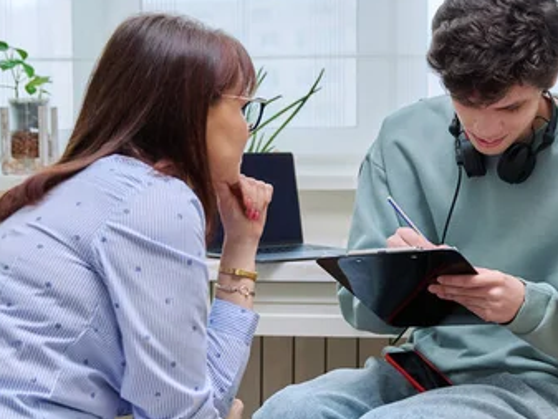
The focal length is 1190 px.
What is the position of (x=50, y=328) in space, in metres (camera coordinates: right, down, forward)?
(-0.24, 0.12, 1.24)

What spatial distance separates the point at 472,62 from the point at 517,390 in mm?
467

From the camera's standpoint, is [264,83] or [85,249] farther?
[264,83]

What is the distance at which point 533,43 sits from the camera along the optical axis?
164 centimetres

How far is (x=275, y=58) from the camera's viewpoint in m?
2.76

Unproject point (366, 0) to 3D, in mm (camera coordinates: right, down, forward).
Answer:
(201, -478, 2741)

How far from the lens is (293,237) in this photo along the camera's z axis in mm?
2306

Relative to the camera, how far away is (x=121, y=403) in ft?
4.30

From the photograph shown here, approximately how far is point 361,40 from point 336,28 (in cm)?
6

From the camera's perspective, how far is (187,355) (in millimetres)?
1270

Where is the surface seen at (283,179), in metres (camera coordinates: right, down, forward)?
(0.01, -0.06, 2.26)

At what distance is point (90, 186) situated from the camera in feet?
4.29

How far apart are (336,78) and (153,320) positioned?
5.24 feet

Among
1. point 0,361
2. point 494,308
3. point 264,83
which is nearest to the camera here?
point 0,361

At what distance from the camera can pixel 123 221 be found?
4.16 ft

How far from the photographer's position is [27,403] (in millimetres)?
1207

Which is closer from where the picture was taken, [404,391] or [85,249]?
[85,249]

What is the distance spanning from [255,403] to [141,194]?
1563mm

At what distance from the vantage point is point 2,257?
1.27 meters

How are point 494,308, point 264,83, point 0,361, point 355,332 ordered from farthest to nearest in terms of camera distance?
point 264,83 > point 355,332 > point 494,308 > point 0,361

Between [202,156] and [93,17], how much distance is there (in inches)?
60.0

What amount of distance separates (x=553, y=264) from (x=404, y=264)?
0.32 m

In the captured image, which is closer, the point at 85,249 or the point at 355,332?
the point at 85,249
